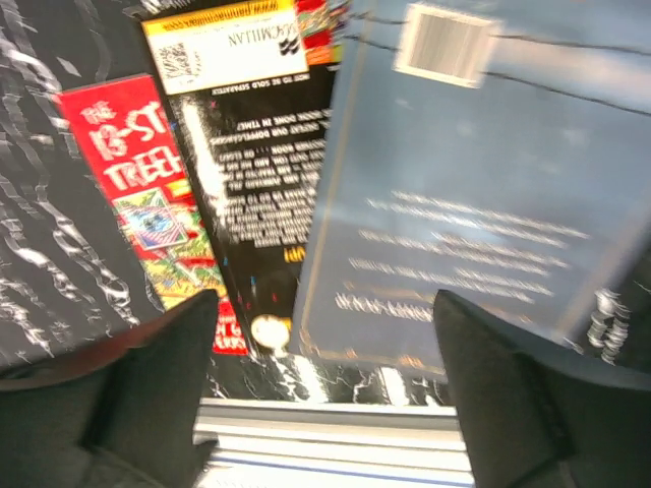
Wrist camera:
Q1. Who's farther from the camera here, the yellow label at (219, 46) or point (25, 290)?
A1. point (25, 290)

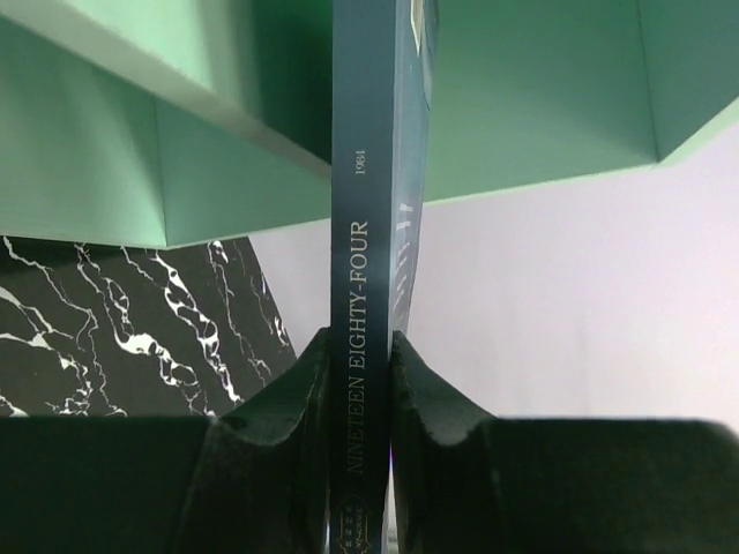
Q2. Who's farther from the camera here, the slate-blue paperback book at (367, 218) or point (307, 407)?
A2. slate-blue paperback book at (367, 218)

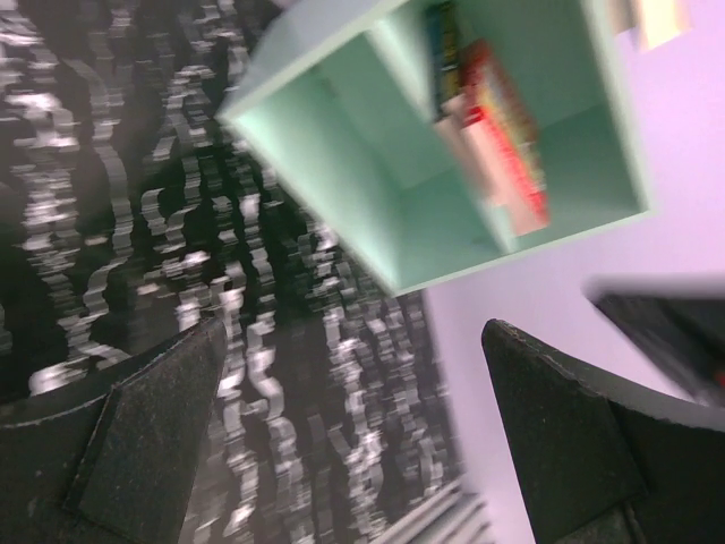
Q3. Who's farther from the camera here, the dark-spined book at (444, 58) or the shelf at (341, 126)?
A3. shelf

